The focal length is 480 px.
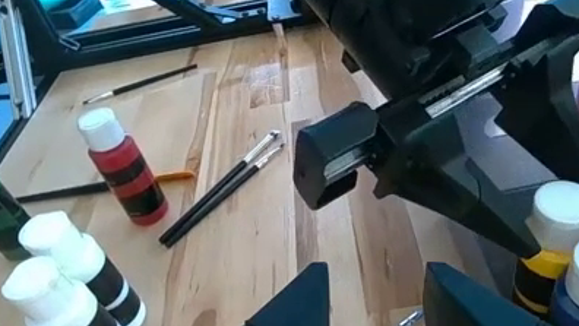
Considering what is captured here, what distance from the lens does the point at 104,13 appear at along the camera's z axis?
0.793 meters

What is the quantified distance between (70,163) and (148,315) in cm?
23.2

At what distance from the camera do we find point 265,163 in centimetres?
43.0

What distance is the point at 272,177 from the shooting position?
41.5 centimetres

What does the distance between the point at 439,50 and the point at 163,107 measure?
39.6 centimetres

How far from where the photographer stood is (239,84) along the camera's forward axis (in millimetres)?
553

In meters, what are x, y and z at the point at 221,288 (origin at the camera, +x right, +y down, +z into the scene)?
(-0.047, 0.089, 0.335)

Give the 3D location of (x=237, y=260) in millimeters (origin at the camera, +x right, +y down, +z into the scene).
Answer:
(-38, 73, 352)

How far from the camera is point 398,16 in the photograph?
0.204 meters

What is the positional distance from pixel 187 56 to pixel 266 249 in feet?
1.183

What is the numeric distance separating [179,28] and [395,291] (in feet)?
1.630

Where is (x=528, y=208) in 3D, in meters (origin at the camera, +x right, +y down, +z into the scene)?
(0.172, 0.032, 0.324)

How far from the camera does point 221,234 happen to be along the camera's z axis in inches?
14.79

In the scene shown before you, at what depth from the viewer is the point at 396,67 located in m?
0.211

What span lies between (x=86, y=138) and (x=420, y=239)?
0.247 m

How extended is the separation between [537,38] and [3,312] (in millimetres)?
398

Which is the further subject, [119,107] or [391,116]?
[119,107]

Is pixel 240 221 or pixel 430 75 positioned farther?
pixel 240 221

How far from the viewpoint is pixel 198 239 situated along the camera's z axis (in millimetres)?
378

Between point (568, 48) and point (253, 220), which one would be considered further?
point (253, 220)

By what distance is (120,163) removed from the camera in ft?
1.196

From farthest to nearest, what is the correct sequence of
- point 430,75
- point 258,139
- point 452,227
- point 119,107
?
point 119,107 → point 258,139 → point 452,227 → point 430,75

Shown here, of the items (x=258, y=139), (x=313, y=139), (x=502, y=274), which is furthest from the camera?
(x=258, y=139)
